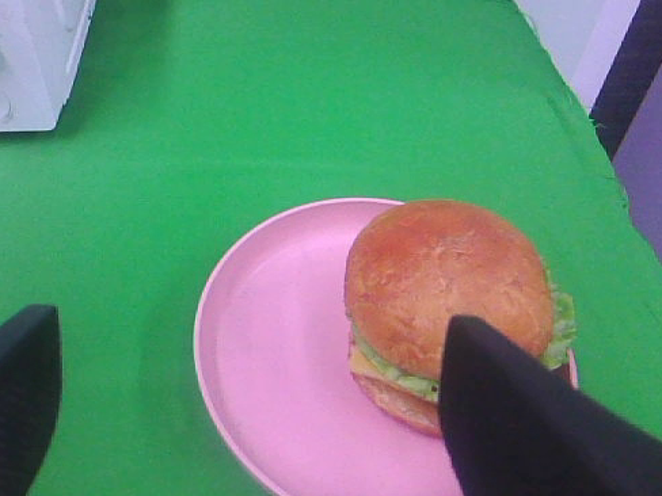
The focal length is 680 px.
How far must I push the gripper forward so the fingertips line up with the burger, in centimetres?
Answer: about 17.7 cm
Depth reading at the round pink plate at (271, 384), in centimetres?
Answer: about 37.9 cm
sideways offset the round pink plate vs gripper
Measure in centimetres.
Answer: 1.2 cm right
You're trying to reach the burger. Move left or right?
Answer: right
From the gripper's perspective, how far above or below its aim is the round pink plate, in centimetres?
Answer: 16.9 cm down
